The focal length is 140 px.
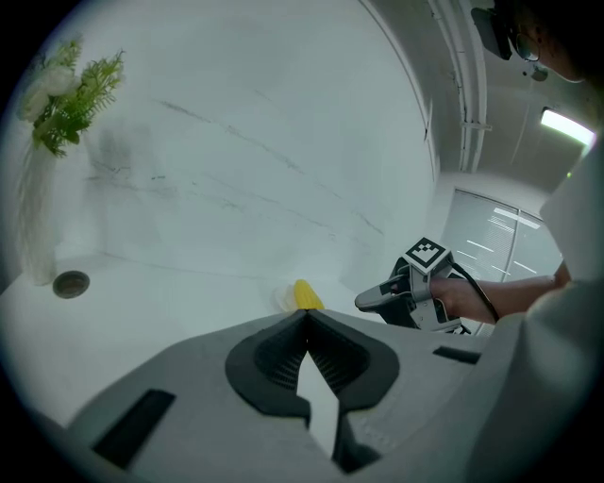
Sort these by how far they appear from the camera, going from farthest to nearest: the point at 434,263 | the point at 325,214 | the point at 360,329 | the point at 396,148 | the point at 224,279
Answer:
the point at 396,148, the point at 325,214, the point at 224,279, the point at 434,263, the point at 360,329

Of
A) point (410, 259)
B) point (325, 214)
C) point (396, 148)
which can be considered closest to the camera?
point (410, 259)

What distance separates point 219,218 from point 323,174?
0.31m

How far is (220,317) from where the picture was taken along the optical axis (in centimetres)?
20.7

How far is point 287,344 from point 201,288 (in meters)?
0.27

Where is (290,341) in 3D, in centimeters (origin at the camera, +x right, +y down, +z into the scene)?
(-0.9, 6.5, 8.1)

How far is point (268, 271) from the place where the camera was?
405mm

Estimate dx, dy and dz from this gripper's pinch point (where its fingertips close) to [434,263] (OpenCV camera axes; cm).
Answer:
(20.0, -1.7, 6.8)

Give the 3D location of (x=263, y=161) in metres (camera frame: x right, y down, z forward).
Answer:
(-0.092, -0.180, 0.295)

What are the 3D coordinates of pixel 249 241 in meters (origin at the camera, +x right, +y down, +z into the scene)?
(-0.135, 0.003, 0.343)

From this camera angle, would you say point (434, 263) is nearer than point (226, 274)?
Yes

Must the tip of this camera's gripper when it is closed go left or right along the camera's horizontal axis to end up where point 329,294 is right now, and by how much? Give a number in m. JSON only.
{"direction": "right", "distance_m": 0.084}

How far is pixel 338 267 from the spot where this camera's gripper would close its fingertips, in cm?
54.4

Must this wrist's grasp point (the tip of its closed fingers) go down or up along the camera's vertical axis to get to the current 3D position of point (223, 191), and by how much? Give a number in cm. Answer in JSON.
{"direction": "up", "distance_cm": 15.6}

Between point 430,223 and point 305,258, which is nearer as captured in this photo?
point 305,258

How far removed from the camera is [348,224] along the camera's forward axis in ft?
1.85

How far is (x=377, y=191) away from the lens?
0.62m

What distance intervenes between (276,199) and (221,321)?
0.951 feet

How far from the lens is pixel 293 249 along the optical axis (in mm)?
433

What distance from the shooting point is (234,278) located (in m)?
0.34

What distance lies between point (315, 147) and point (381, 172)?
1.386 ft

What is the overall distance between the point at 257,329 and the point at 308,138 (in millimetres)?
419

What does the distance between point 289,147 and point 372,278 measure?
3.315ft

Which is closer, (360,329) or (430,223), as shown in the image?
(360,329)

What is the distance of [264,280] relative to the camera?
0.40 metres

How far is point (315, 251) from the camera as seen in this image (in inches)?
19.66

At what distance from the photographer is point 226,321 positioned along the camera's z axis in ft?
0.68
